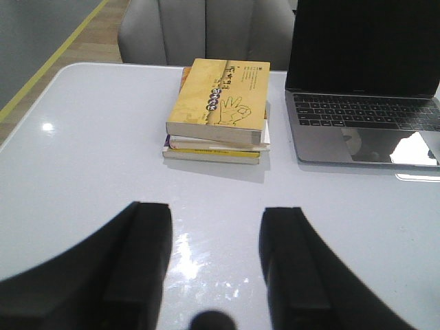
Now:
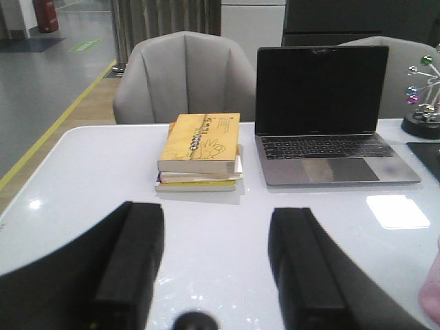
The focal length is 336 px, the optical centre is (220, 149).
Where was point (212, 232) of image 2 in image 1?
[229, 220]
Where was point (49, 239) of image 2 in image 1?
[33, 213]
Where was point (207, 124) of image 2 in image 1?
[230, 75]
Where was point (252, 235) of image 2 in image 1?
hidden
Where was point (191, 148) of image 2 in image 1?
[208, 108]
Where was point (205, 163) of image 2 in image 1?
[225, 131]
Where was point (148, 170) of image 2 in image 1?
[156, 128]
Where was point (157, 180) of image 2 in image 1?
[166, 144]
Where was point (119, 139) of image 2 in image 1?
[123, 84]
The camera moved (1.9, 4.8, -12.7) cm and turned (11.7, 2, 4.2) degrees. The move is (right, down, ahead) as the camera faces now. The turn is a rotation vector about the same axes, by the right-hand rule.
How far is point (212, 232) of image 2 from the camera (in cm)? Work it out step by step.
In image 1: (229, 220)
Lens distortion: small
Corrected for the turn = (229, 220) rotated by (-11.7, -2, -4.2) degrees = (226, 295)
Parallax in y = 295 - 232 = 63 px
Pixels from centre = 295 - 149 = 146 px
Depth = (focal length * move down - pixels from centre * move ahead) / parallax = (336 * 4.8 - 146 * (-12.7)) / 63 = (1612.8 - (-1854.2)) / 63 = 3467 / 63 = 55.0 cm
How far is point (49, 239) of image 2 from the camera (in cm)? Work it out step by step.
In image 1: (33, 213)
Lens distortion: small
Corrected for the turn = (33, 213) rotated by (-11.7, -2, -4.2) degrees = (12, 306)
Parallax in y = 306 - 239 = 67 px
Pixels from centre = 306 - 149 = 157 px
Depth = (focal length * move down - pixels from centre * move ahead) / parallax = (336 * 4.8 - 157 * (-12.7)) / 67 = (1612.8 - (-1993.9)) / 67 = 3606.7 / 67 = 53.8 cm
